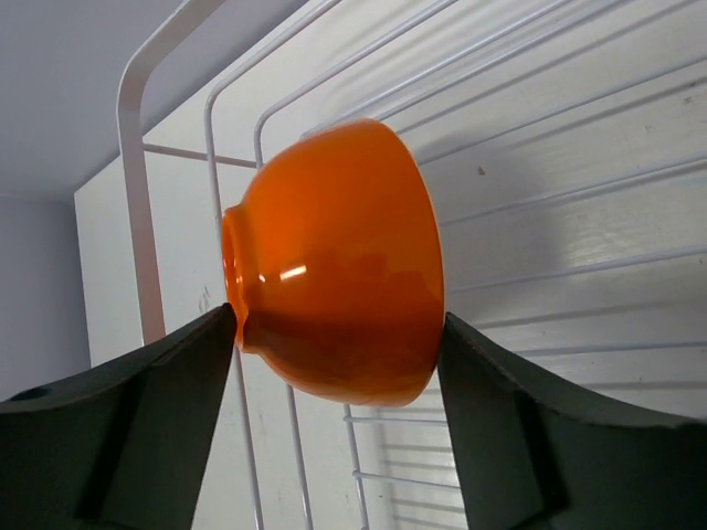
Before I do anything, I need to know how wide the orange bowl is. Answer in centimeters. 6.9
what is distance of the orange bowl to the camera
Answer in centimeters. 12.5
